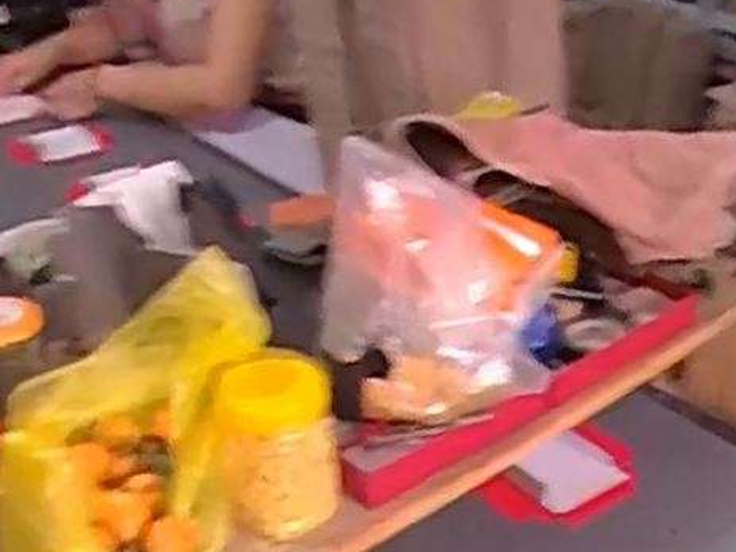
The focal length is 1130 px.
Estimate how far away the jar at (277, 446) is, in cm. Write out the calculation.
Edge pixels: (266, 349), (288, 541)
Real size ~ 13.6 cm
Apparent size = sqrt((288 - 266)**2 + (541 - 349)**2) = 193 px
Distance from the camera = focal length * real size / apparent size = 1130 * 13.6 / 193 = 79.6 cm
